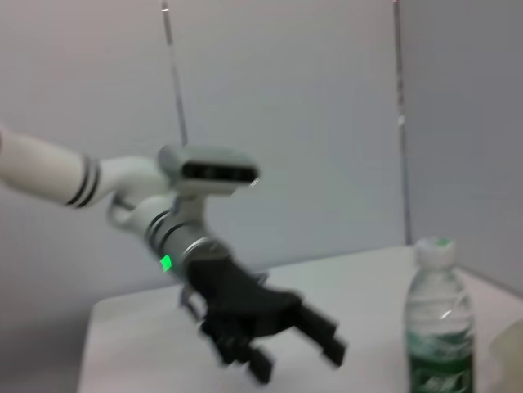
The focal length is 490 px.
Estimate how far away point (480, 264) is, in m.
0.784
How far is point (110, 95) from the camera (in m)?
0.803
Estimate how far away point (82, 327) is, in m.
0.870
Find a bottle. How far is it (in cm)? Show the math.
Pixel: (437, 328)
Edge pixels: (404, 315), (472, 315)
Size in the image = 472 - 404 = 68 px
Real size ≈ 5.6 cm
Distance = focal length × real size / size in the image = 490 × 5.6 / 68 = 40.4 cm
